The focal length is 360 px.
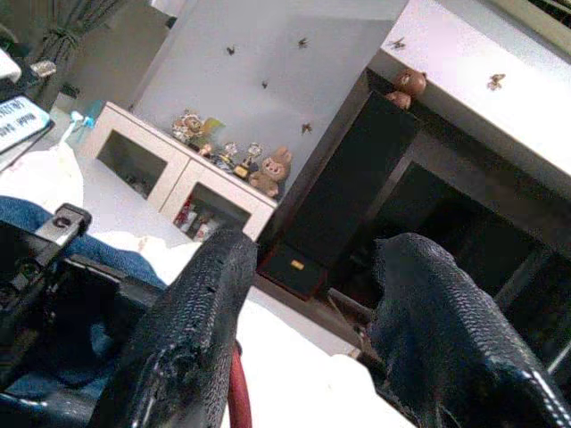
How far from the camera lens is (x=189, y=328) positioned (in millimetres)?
60

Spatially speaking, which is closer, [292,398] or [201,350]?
[201,350]

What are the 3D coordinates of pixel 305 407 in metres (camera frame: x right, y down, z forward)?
(0.025, 0.248, 0.448)

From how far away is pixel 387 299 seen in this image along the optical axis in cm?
9.3

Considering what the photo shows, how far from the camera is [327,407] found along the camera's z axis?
1.564 ft

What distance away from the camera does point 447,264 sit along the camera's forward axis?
80mm

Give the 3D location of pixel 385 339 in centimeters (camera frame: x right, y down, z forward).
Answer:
(2.5, 3.2, 8.8)

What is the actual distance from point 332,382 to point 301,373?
62 millimetres

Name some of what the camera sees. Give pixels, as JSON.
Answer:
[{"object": "red hanger", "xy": [235, 392]}]

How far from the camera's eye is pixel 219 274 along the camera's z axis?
0.072 m

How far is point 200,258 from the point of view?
7.7 cm

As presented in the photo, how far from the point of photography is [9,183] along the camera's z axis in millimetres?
549

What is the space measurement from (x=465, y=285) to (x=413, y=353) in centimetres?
1.8

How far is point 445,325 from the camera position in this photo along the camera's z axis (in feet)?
0.215

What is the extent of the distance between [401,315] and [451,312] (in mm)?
19

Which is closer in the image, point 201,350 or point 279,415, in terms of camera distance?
point 201,350

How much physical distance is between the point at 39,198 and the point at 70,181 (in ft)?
0.364
